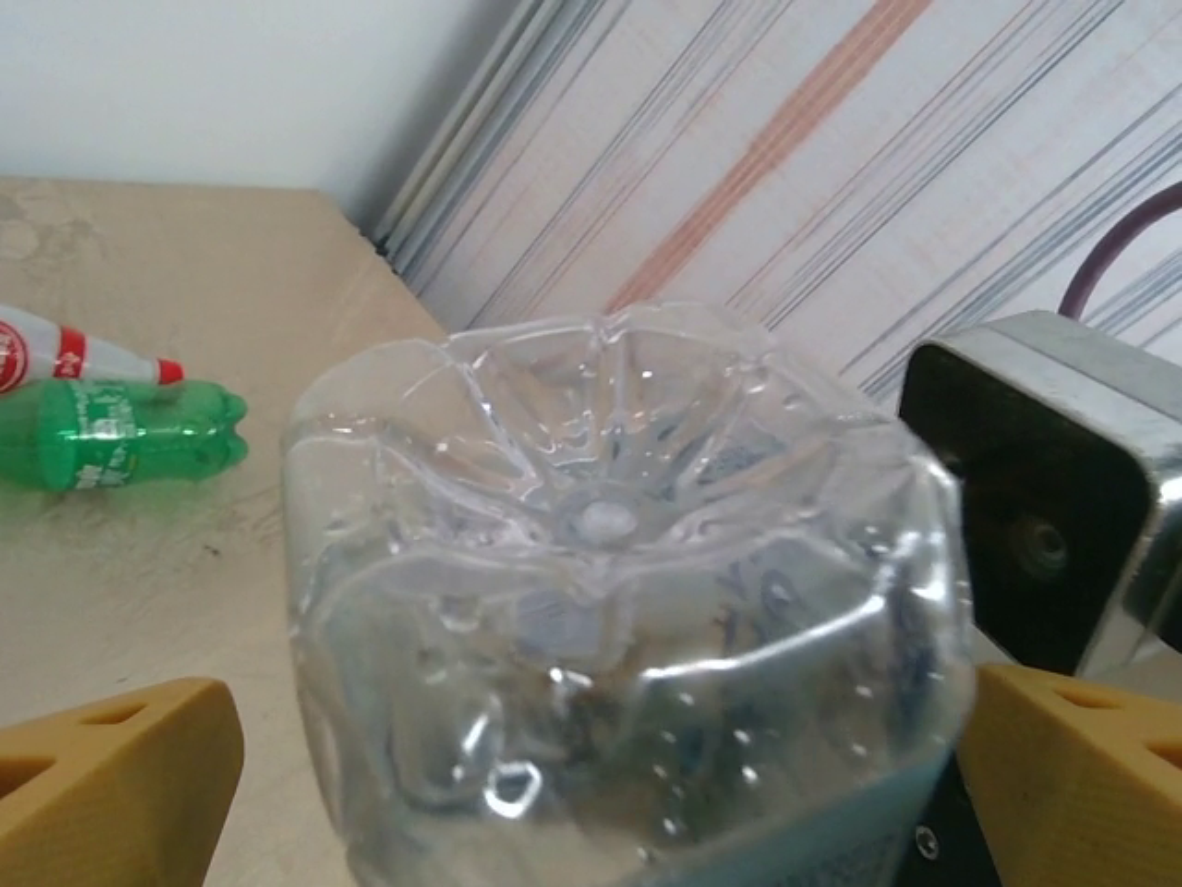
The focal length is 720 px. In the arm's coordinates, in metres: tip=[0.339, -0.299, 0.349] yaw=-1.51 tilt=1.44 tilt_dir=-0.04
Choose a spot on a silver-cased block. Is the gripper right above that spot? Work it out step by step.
Silver-cased block: at (1044, 490)
Where the gripper would land: below the picture
Error right in the picture ~ 0.043 m
Error up in the picture ~ 0.024 m
Picture right, in the arm's axes = (cos(yaw), sin(yaw)) = (cos(-1.51), sin(-1.51)) = (0.061, -0.998)
Picture up, in the arm's axes = (-sin(yaw), cos(yaw)) = (0.998, 0.061)
Move = error right * picture right + error up * picture up = 0.043 * (0.061, -0.998) + 0.024 * (0.998, 0.061) = (0.027, -0.041) m
Target = tip + move = (0.339, -0.299) + (0.027, -0.041) = (0.366, -0.340) m
Distance to move = sqrt(0.027**2 + (-0.041)**2) = 0.049 m
Lined up (within 0.02 m)? 0.049 >= 0.02, so no
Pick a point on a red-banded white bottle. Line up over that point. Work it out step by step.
Red-banded white bottle: at (47, 348)
Where the gripper would land: below the picture
Error right in the picture ~ -0.177 m
Error up in the picture ~ 0.297 m
Picture right, in the arm's axes = (cos(yaw), sin(yaw)) = (cos(-1.51), sin(-1.51)) = (0.061, -0.998)
Picture up, in the arm's axes = (-sin(yaw), cos(yaw)) = (0.998, 0.061)
Move = error right * picture right + error up * picture up = -0.177 * (0.061, -0.998) + 0.297 * (0.998, 0.061) = (0.286, 0.195) m
Target = tip + move = (0.339, -0.299) + (0.286, 0.195) = (0.625, -0.104) m
Distance to move = sqrt(0.286**2 + 0.195**2) = 0.346 m
Lined up before moving (within 0.02 m)? 0.346 >= 0.02, so no
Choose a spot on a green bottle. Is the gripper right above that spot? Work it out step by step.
Green bottle: at (120, 435)
Where the gripper would land: below the picture
Error right in the picture ~ -0.117 m
Error up in the picture ~ 0.257 m
Picture right, in the arm's axes = (cos(yaw), sin(yaw)) = (cos(-1.51), sin(-1.51)) = (0.061, -0.998)
Picture up, in the arm's axes = (-sin(yaw), cos(yaw)) = (0.998, 0.061)
Move = error right * picture right + error up * picture up = -0.117 * (0.061, -0.998) + 0.257 * (0.998, 0.061) = (0.249, 0.132) m
Target = tip + move = (0.339, -0.299) + (0.249, 0.132) = (0.588, -0.167) m
Distance to move = sqrt(0.249**2 + 0.132**2) = 0.282 m
Lined up (within 0.02 m)? 0.282 >= 0.02, so no
